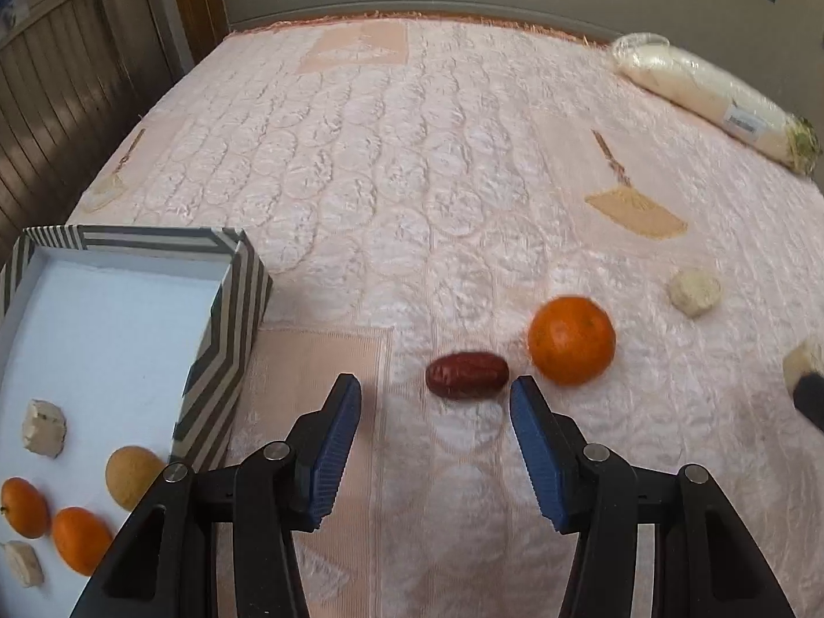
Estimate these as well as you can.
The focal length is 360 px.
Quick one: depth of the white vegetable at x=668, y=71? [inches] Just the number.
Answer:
9.6
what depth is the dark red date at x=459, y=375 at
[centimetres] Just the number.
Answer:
11.5
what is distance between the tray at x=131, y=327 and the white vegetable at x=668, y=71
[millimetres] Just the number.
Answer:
468
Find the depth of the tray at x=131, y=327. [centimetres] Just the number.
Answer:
12.9
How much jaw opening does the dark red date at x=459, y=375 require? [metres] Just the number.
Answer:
0.016
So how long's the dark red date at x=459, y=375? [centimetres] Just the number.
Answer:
2.8
